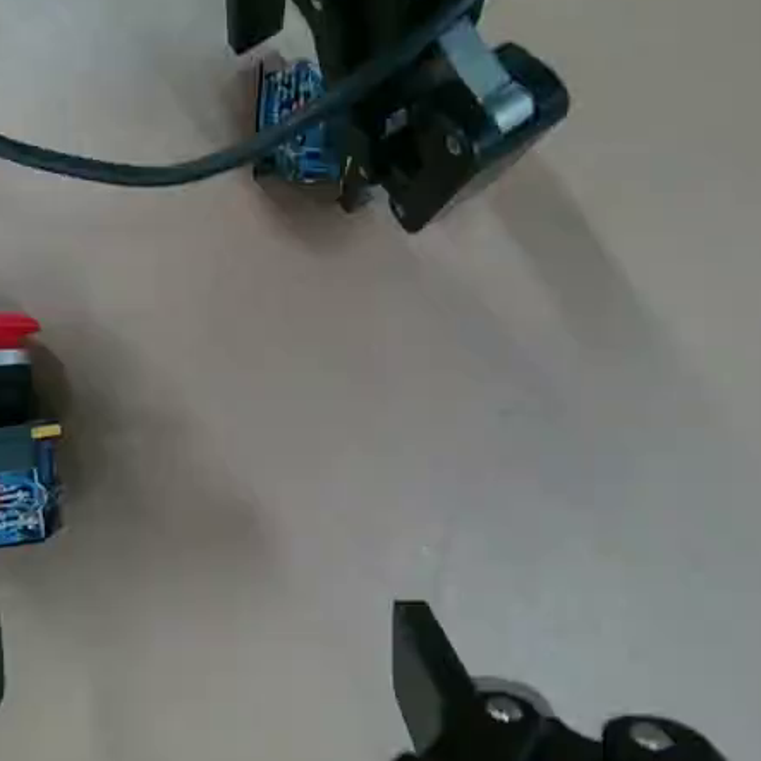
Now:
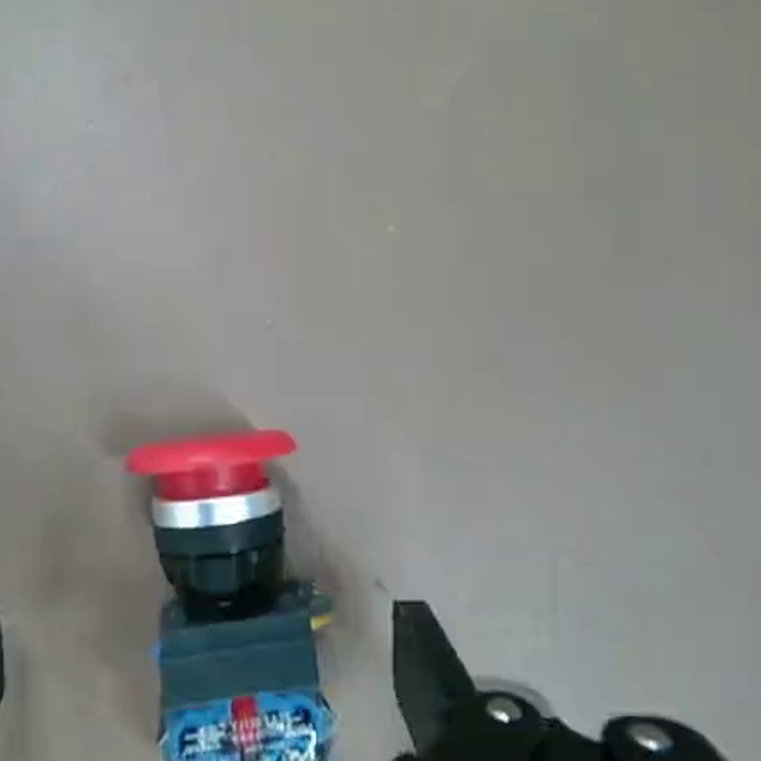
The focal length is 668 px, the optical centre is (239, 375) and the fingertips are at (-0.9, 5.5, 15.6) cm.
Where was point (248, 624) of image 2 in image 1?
out of view
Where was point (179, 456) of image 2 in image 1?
out of view
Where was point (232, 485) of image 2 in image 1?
out of view
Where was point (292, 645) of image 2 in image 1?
[21, 444]
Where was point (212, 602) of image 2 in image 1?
out of view
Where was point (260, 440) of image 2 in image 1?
[10, 319]
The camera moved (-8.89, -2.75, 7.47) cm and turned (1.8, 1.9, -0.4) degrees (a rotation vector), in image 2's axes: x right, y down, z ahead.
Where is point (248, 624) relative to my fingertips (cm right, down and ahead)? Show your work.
Match in image 1: out of view, so can't triangulate
Depth: about 13.8 cm
Right of the camera = (x - centre x) * depth / focal length = (248 - 239) * 13.8 / 668 = 0.2 cm
Down from the camera = (y - centre y) * depth / focal length = (624 - 375) * 13.8 / 668 = 5.1 cm
From the fingertips = (right, down, depth) - fingertips = (0.2, 5.1, 13.8) - (-0.9, 5.5, 15.6) = (1.1, -0.4, -1.8) cm
Between the fingers? yes
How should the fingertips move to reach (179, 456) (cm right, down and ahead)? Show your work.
Match in image 1: out of view, so can't triangulate
Depth: about 14.0 cm
Right of the camera = (x - centre x) * depth / focal length = (179 - 239) * 14.0 / 668 = -1.3 cm
Down from the camera = (y - centre y) * depth / focal length = (456 - 375) * 14.0 / 668 = 1.7 cm
From the fingertips = (right, down, depth) - fingertips = (-1.3, 1.7, 14.0) - (-0.9, 5.5, 15.6) = (-0.4, -3.8, -1.6) cm
Between the fingers? no
